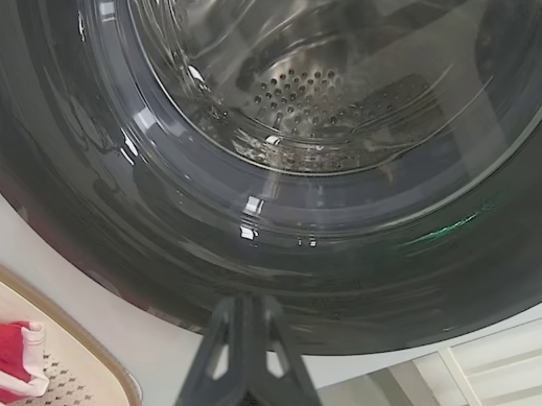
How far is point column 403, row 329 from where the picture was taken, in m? Somewhere near 0.410 m.
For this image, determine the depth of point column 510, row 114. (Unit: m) About 0.366 m.
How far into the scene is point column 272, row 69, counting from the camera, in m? 0.408 m or so.
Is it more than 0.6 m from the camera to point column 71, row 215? no
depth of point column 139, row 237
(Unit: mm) That's 396 mm.
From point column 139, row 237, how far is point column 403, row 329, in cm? 22.2 cm or so.
